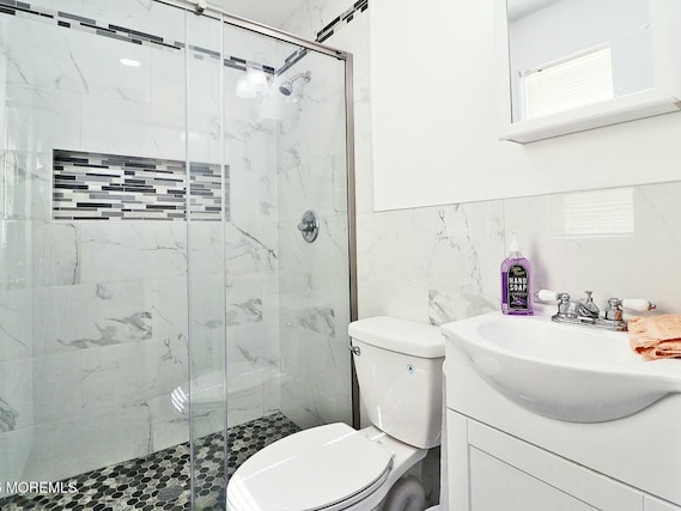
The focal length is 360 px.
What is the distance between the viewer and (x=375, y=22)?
5.18 ft

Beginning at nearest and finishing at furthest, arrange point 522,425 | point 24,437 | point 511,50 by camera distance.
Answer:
1. point 522,425
2. point 511,50
3. point 24,437

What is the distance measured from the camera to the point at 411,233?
1.42 metres

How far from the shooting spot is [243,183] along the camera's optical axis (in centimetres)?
176

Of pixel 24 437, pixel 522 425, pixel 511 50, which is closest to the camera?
pixel 522 425

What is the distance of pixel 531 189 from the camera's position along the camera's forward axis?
1.05 meters

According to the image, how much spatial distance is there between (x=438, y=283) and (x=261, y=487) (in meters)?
0.84

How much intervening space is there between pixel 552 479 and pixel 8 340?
2.03 m

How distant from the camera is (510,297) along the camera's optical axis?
1.02 meters

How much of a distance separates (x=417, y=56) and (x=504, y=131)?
576mm

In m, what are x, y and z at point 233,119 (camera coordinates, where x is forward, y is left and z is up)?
(1.69, 0.50, 0.64)

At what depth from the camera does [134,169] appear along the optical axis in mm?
1860

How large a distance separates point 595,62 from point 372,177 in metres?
0.88

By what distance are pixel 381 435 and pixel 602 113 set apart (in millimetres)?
1150

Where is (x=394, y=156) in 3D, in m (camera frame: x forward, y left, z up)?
(1.49, -0.22, 0.41)

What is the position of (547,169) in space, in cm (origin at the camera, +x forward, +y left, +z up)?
(102, -58, 24)

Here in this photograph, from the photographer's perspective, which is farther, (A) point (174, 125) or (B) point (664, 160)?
(A) point (174, 125)

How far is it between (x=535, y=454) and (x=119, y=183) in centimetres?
200

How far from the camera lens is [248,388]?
192 cm

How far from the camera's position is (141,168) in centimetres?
187

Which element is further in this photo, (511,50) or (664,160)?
(511,50)

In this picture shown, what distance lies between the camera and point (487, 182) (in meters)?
1.16

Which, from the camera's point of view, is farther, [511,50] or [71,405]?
[71,405]
